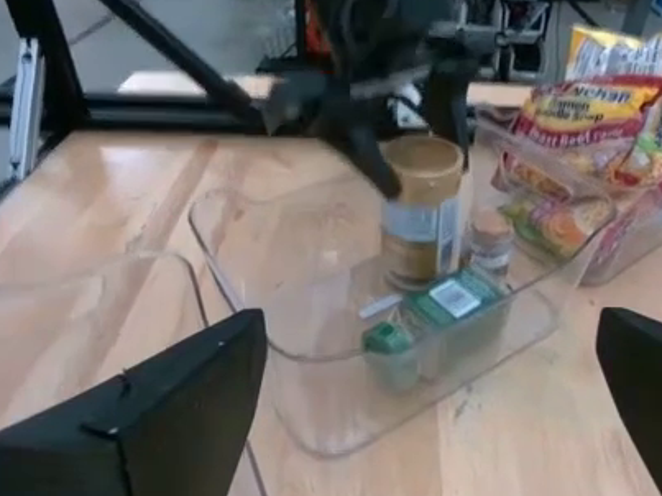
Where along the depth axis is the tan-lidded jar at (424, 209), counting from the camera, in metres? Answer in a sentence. The depth of the tan-lidded jar at (424, 209) is 0.359 metres.
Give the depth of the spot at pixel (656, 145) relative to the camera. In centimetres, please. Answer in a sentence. The camera sees the spot at pixel (656, 145) at a depth of 45.8 centimetres.
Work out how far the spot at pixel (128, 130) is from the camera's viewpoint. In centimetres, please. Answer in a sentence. The spot at pixel (128, 130) lies at roughly 67.9 centimetres from the camera.
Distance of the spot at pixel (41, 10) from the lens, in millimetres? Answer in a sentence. The range from the camera to the spot at pixel (41, 10) is 596 millimetres.
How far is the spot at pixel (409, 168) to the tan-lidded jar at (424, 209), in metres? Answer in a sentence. The direct distance between the spot at pixel (409, 168) and the tan-lidded jar at (424, 209) works out to 0.030 metres.
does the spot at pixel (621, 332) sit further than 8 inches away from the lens No
